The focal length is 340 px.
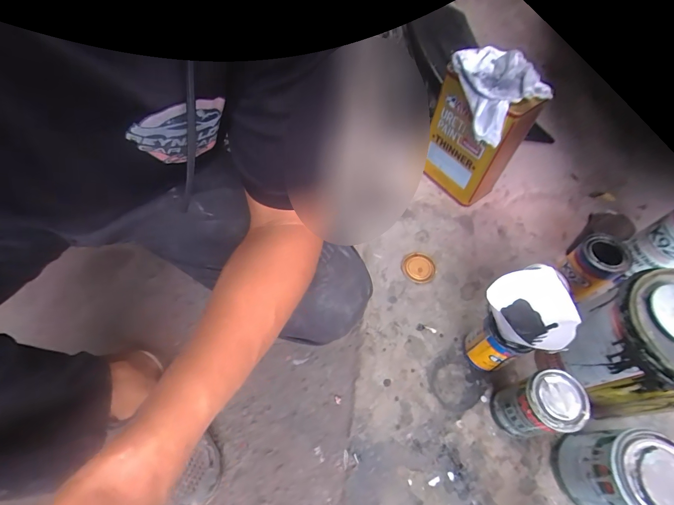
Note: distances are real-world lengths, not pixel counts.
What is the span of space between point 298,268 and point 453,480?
1.387ft

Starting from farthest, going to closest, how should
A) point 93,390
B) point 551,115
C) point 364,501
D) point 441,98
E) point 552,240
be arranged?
1. point 551,115
2. point 552,240
3. point 441,98
4. point 364,501
5. point 93,390

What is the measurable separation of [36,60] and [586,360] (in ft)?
2.075

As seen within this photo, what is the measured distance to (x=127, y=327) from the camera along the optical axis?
2.013 feet

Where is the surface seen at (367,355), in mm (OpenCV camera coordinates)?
(53, 178, 590)

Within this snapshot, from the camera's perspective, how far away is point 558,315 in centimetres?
46.3

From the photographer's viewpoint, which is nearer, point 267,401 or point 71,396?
point 71,396

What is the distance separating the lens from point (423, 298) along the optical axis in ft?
2.122

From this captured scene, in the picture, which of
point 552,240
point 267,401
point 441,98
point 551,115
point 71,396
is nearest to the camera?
point 71,396

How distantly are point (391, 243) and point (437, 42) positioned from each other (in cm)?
57.7

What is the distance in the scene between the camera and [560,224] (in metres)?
0.755

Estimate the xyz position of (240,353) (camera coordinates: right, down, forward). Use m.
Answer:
(-0.070, 0.073, 0.247)

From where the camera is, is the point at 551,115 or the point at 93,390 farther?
the point at 551,115

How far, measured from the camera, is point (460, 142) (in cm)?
67.2

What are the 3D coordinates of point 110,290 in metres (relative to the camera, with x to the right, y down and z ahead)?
(-0.446, 0.075, 0.671)

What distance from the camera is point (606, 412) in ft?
1.607

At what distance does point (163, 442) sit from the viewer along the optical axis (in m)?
0.190

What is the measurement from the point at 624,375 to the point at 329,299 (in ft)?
1.229

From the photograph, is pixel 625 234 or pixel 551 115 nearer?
pixel 625 234

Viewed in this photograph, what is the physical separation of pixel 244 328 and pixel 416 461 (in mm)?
407

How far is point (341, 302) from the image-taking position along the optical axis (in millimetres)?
400

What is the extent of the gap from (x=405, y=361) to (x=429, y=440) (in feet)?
0.396

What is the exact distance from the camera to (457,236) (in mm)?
725
